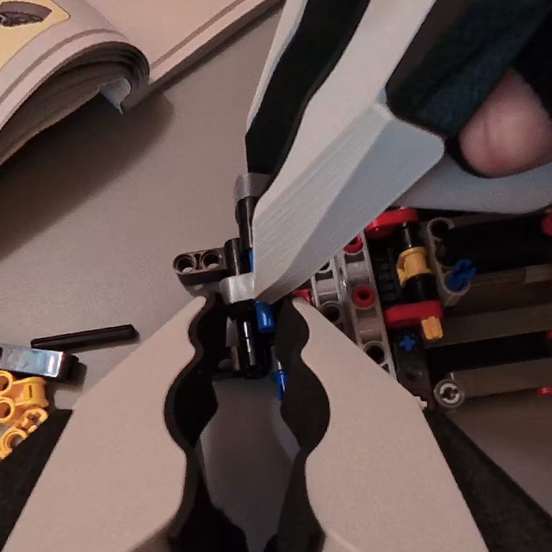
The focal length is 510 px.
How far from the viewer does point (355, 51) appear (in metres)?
0.094

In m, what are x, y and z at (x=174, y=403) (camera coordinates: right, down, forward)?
(-0.020, 0.025, 0.094)

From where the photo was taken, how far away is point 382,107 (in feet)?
0.279

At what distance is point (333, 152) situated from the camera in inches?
3.74

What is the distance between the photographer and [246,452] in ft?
0.463

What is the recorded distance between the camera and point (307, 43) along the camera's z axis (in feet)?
0.434

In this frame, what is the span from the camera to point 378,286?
0.477 ft

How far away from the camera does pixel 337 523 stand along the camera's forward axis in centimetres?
6.9

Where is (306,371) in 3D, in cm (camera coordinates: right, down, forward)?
(0.6, 2.1, 10.4)

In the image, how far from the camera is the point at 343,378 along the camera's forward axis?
0.334 feet

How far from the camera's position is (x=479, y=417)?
0.149 m
